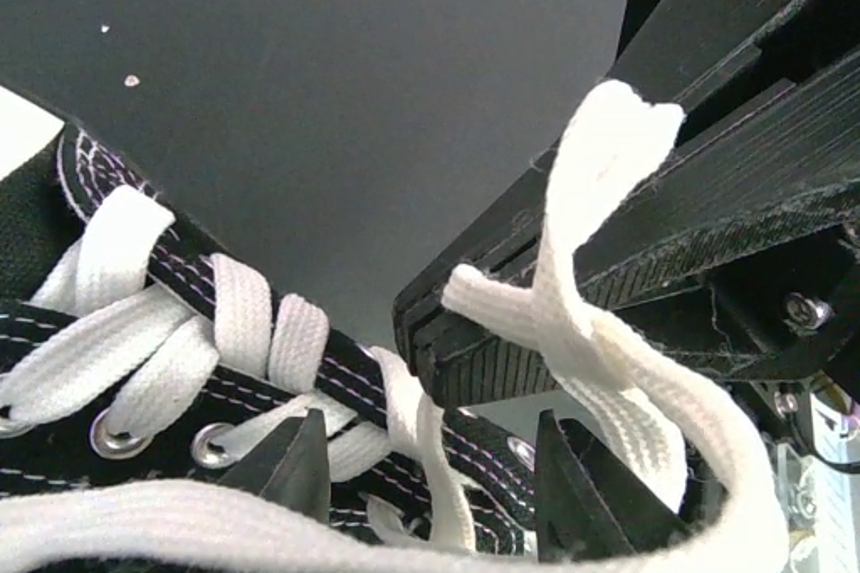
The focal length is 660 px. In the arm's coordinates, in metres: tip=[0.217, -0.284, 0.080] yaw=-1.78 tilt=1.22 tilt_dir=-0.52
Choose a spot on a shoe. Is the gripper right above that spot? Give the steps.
Shoe: pixel (91, 363)
Spot straight below the gripper: (430, 455)
Error right in the picture: about -0.043 m
Error up in the picture: about 0.010 m
Picture right, in the arm's axes = (cos(yaw), sin(yaw)) = (cos(-1.78), sin(-1.78)) = (-0.208, -0.978)
Picture up, in the arm's axes = (-sin(yaw), cos(yaw)) = (0.978, -0.208)
Move = error right * picture right + error up * picture up = -0.043 * (-0.208, -0.978) + 0.010 * (0.978, -0.208) = (0.019, 0.040) m
Goal = tip + move = (0.217, -0.284) + (0.019, 0.040) = (0.236, -0.244) m
Length of the move = sqrt(0.019^2 + 0.040^2) = 0.044 m
Lined up (within 0.02 m)? 0.044 >= 0.02, so no
